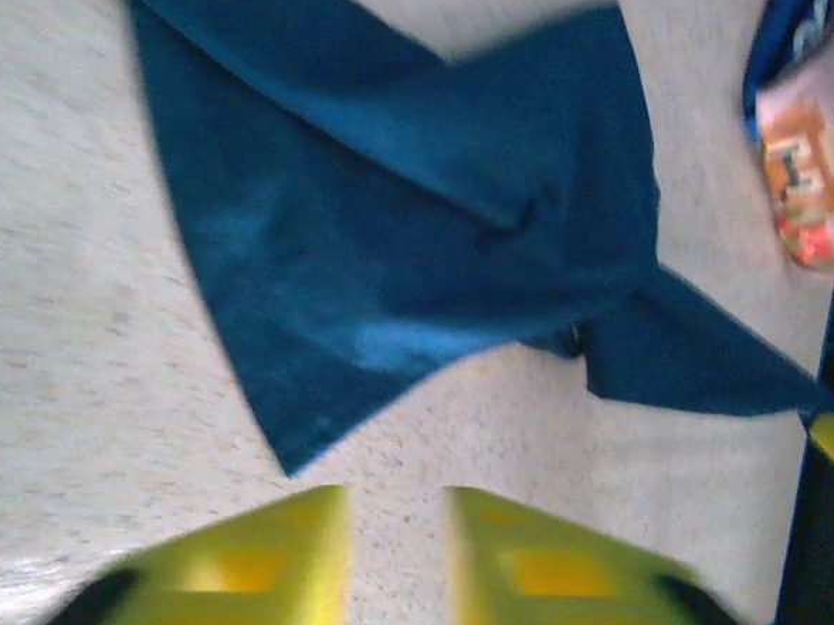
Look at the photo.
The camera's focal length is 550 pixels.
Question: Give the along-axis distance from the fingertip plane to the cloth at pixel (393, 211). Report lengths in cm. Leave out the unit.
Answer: 21

